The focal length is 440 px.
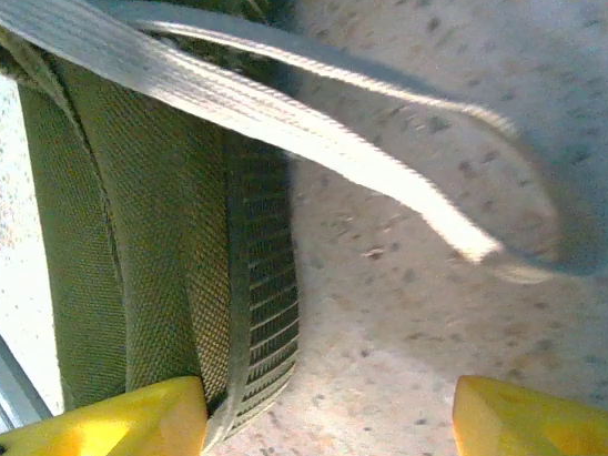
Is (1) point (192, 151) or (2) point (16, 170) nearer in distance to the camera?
(1) point (192, 151)

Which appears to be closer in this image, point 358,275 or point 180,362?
point 180,362

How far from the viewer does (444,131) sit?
0.095 meters

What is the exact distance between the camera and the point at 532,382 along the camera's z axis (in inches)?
3.58

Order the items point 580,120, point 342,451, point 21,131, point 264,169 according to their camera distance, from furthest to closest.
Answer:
point 21,131, point 342,451, point 264,169, point 580,120

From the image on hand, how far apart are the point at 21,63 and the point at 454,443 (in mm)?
138

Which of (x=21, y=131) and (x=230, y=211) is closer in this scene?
(x=230, y=211)

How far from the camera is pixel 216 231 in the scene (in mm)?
87

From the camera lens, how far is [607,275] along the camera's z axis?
80 millimetres

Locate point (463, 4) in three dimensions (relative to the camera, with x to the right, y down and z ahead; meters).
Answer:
(0.033, -0.047, 0.090)

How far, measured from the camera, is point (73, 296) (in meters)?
0.120

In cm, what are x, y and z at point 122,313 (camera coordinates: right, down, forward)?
(-4.7, 2.2, 11.4)

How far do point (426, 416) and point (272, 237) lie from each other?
0.059 metres

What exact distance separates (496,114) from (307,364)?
0.084 m

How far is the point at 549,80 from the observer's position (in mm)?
82

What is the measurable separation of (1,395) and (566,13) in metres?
0.344

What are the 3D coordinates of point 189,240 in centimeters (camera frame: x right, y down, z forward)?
(-2.2, 0.2, 8.6)

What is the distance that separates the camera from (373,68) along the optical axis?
102 millimetres

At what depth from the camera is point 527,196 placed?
8.7cm

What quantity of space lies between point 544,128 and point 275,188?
61 mm

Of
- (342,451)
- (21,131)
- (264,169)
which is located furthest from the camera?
(21,131)

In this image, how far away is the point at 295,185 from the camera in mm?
121

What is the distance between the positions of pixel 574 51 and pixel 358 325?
7.8cm
